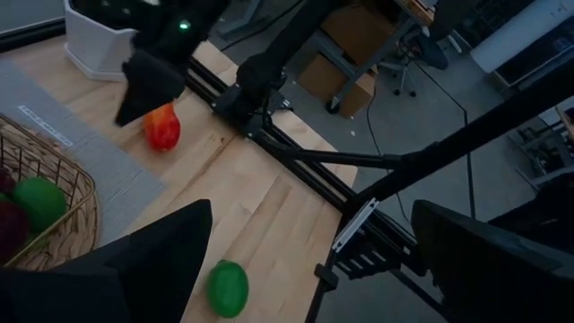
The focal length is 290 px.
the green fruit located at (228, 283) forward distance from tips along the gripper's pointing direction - 10.6 in
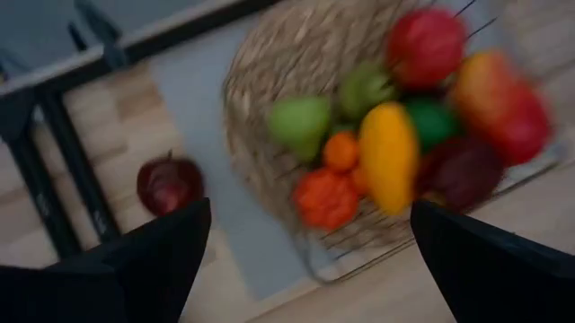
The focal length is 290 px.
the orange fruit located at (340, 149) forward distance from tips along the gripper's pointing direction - 8.5 in
